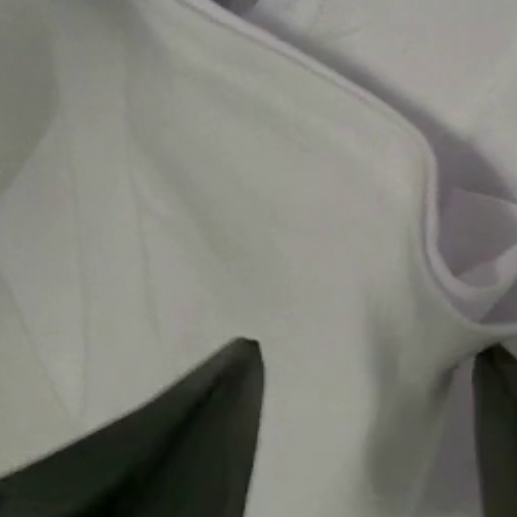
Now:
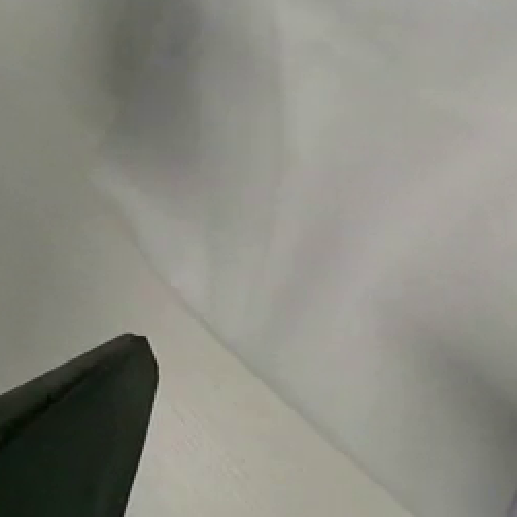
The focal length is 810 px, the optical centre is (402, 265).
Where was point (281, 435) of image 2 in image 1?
out of view
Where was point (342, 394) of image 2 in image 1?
out of view
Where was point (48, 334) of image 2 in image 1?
out of view
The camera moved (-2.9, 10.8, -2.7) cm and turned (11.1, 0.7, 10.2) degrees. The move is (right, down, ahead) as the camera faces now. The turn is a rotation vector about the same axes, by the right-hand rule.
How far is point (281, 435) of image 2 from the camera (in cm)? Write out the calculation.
Match in image 1: out of view, so can't triangulate
Depth ≈ 31.2 cm
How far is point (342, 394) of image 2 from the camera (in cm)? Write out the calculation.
Match in image 1: out of view, so can't triangulate
Depth ≈ 29.1 cm
